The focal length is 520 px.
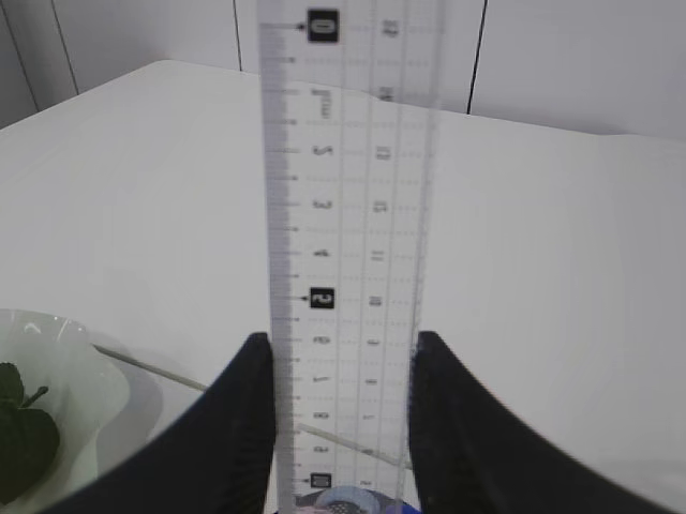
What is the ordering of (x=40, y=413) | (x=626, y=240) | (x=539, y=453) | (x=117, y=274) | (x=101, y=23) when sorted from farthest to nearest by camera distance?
(x=101, y=23)
(x=626, y=240)
(x=117, y=274)
(x=40, y=413)
(x=539, y=453)

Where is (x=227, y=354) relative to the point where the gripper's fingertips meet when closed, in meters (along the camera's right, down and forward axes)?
(-0.089, 0.065, 0.282)

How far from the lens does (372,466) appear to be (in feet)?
0.40

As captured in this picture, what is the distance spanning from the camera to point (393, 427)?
0.386 feet

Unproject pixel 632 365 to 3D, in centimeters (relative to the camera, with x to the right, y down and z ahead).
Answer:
(21.5, 9.6, 39.7)

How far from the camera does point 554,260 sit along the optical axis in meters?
0.50

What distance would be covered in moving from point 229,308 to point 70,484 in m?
0.18

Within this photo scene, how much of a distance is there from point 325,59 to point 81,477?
0.28 m

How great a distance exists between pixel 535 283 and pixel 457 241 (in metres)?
0.09

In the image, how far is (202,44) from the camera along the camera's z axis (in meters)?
0.93

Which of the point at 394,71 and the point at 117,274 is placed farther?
the point at 117,274

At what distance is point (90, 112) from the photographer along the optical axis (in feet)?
2.60

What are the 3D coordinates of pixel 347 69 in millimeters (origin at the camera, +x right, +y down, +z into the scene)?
(0, -28, 88)

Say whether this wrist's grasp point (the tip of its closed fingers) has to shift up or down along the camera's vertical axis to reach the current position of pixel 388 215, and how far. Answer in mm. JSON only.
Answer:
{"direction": "up", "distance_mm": 29}

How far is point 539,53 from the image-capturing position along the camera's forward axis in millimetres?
730

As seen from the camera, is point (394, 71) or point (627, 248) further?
point (627, 248)

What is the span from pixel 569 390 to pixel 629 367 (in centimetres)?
5.6

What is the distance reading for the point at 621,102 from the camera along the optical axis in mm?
732

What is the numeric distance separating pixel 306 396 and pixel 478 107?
2.478 ft

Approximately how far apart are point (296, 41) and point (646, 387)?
1.299 feet

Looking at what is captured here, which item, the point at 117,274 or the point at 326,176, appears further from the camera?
the point at 117,274

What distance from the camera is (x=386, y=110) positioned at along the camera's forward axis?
9.0 cm

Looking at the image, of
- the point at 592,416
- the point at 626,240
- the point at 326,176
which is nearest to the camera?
the point at 326,176

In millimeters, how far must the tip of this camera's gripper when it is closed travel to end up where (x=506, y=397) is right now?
291

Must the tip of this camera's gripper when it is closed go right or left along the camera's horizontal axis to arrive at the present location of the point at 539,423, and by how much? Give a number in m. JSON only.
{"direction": "right", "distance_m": 0.132}

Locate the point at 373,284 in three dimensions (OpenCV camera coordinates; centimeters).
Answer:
(0.6, 0.9, 10.2)

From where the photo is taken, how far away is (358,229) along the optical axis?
98 mm
